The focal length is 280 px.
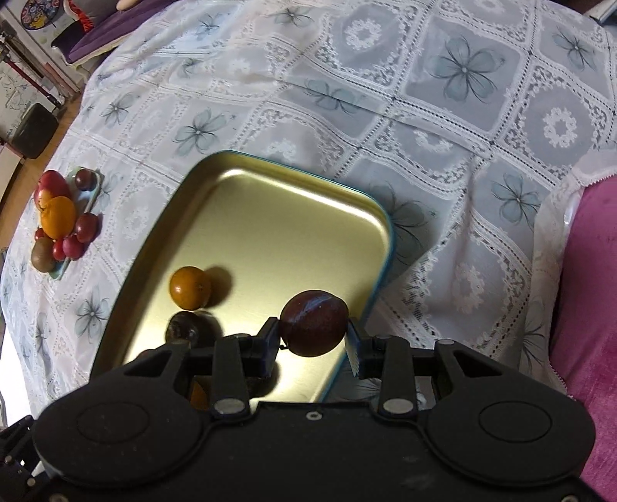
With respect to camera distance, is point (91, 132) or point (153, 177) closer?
point (153, 177)

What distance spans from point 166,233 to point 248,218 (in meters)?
0.09

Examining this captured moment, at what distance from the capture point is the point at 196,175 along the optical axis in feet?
0.84

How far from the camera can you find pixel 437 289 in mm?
206

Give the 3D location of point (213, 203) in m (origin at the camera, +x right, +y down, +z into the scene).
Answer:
(-0.100, -0.048, 0.265)

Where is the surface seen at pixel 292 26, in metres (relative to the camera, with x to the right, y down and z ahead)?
(-0.030, -0.288, 0.281)

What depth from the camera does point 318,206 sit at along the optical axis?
23.5cm

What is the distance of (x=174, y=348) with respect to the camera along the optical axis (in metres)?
0.08

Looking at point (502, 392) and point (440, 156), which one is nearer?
point (502, 392)

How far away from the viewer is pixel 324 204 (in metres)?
0.23

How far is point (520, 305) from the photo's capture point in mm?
212

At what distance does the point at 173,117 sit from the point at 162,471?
408 millimetres

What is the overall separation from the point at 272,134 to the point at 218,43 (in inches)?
10.59

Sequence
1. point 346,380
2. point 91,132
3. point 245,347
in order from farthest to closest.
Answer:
point 91,132 → point 346,380 → point 245,347

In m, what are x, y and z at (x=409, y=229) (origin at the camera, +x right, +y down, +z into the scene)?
(0.082, -0.021, 0.243)

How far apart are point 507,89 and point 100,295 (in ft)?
1.68

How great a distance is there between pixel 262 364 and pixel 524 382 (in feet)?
0.27

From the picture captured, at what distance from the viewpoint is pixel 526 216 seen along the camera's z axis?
0.24 meters

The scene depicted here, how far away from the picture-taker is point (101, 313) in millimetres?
268

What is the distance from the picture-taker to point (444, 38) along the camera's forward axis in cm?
21.8

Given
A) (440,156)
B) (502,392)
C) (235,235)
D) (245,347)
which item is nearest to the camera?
(502,392)

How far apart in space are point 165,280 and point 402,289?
0.22 metres

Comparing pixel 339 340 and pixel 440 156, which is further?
pixel 440 156
